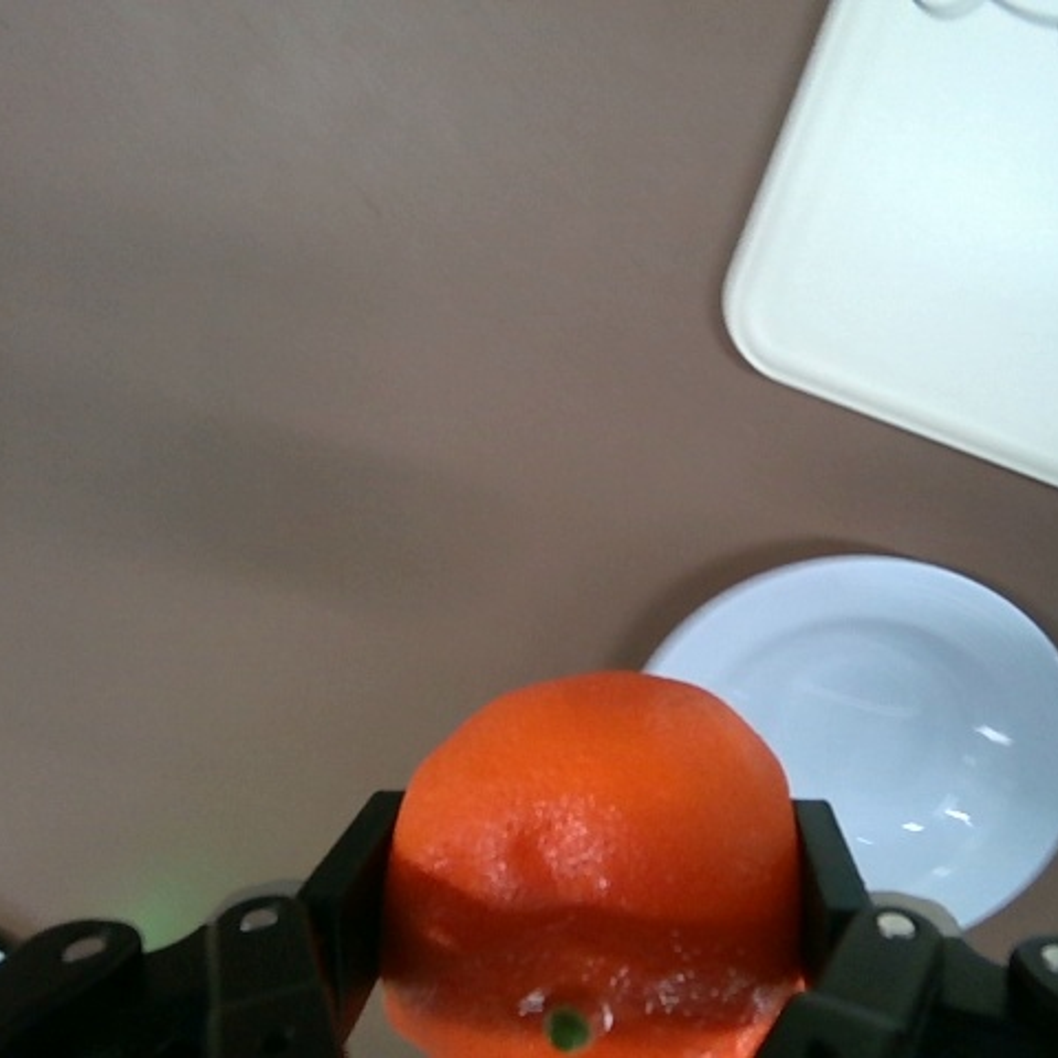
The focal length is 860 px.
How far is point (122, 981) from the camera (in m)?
0.101
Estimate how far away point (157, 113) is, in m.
0.360
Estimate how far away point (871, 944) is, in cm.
10.8
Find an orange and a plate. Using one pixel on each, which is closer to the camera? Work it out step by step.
Orange: at (591, 893), depth ≈ 12.6 cm
Plate: at (915, 704), depth ≈ 42.5 cm
Depths: 12.6 < 42.5
Answer: orange
